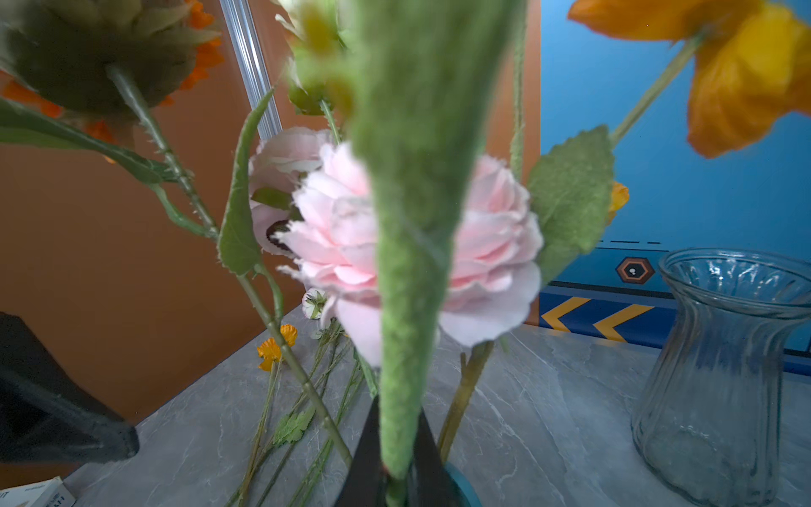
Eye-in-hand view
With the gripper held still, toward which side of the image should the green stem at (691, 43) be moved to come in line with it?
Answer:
left
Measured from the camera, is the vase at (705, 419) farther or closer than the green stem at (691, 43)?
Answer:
farther
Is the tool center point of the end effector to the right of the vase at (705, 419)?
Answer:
no
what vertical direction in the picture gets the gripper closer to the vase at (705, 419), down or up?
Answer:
down
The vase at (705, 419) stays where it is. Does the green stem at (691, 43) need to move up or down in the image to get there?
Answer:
down
